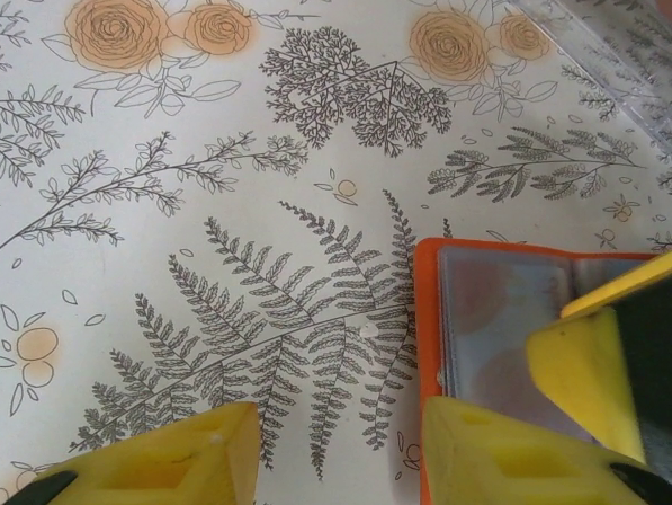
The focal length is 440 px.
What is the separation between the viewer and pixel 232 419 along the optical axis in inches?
3.13

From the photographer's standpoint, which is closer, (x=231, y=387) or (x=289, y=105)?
(x=231, y=387)

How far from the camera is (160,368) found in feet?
0.500

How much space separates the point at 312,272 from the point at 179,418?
0.070m

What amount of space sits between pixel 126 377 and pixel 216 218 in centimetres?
6.5

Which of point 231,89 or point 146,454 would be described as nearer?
point 146,454

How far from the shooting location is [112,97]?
6.87 inches

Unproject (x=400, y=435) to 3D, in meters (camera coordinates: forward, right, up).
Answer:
(0.160, 0.024, -0.067)

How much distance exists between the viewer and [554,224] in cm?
19.3

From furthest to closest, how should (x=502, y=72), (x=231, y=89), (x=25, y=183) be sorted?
(x=502, y=72)
(x=231, y=89)
(x=25, y=183)

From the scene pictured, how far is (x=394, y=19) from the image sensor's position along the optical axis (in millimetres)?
207

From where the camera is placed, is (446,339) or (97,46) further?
(97,46)

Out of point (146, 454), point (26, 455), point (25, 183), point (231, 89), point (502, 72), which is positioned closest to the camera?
point (146, 454)

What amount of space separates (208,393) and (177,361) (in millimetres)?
16

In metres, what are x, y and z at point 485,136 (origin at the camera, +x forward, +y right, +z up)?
(0.199, 0.068, 0.052)

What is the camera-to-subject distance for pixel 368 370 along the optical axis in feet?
0.538

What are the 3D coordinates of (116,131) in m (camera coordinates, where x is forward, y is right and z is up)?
(0.171, -0.086, 0.047)

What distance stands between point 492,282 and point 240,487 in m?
0.120

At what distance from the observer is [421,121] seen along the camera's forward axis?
0.195m

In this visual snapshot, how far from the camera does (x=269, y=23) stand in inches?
7.69

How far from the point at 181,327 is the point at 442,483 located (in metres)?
0.110

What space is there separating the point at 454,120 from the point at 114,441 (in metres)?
0.185

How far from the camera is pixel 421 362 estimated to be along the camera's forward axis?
0.157 meters
